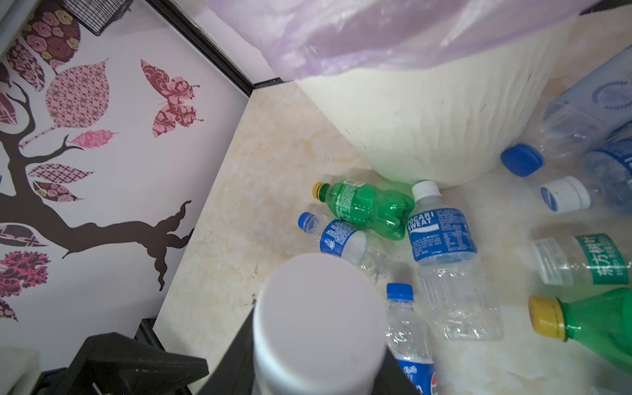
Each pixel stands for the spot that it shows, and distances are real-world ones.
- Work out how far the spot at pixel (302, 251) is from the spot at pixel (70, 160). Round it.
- Close to 53 centimeters.
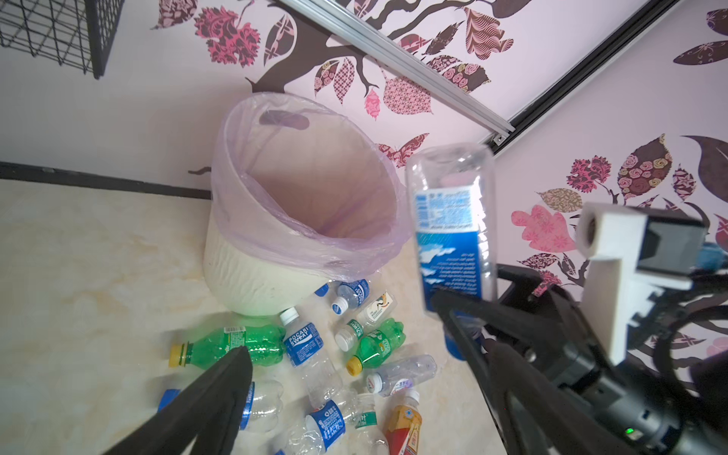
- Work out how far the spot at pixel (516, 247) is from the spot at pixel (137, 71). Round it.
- Close to 90 centimeters.
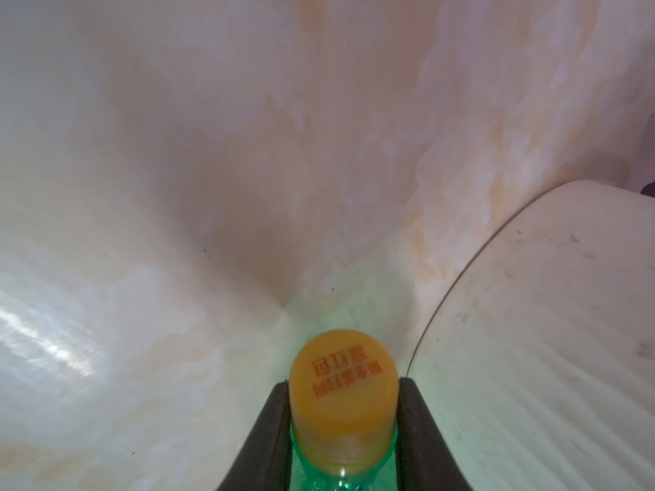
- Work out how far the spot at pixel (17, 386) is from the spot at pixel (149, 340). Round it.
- Close to 3 centimeters.
